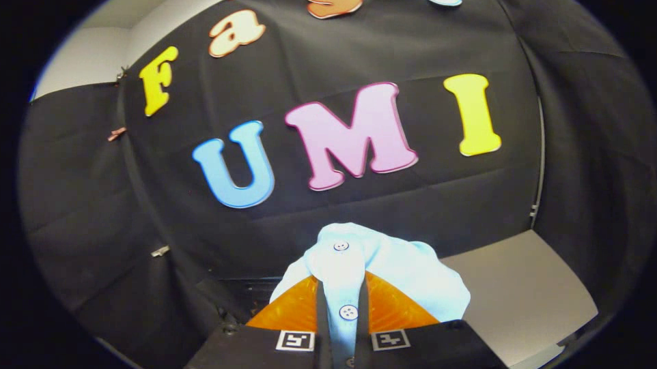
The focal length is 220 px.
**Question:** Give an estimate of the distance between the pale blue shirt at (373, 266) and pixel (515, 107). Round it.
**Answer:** roughly 77 cm

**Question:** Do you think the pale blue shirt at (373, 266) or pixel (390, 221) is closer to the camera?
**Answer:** The pale blue shirt at (373, 266) is closer to the camera.

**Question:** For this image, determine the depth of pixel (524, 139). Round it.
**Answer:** Around 53 cm.

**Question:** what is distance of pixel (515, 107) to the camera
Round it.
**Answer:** It's about 50 cm away.

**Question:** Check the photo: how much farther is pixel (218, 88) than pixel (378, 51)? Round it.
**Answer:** That's about 11 cm.

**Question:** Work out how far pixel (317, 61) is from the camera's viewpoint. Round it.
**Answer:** That's 59 cm.

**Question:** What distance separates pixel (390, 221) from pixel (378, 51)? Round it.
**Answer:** ~63 cm

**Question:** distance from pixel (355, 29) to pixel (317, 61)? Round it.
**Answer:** 18 cm or so.

